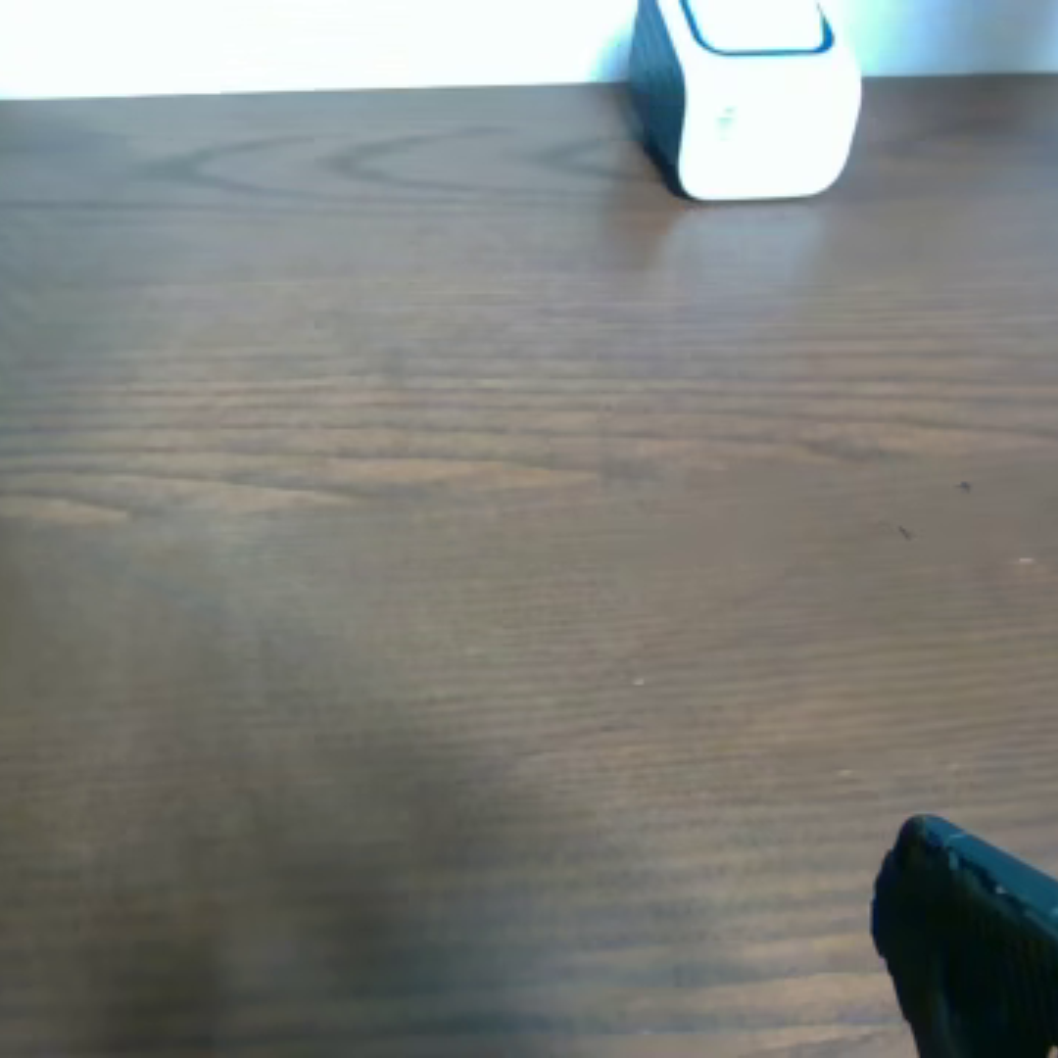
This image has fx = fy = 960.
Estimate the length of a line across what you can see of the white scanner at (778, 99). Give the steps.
Physical size ≈ 11.3 cm
Opposite edges: (636, 99), (859, 99)
Size in the image = 859 − 636 = 223 px
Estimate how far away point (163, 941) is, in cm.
21.7
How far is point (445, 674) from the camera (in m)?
0.27
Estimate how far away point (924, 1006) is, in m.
0.09
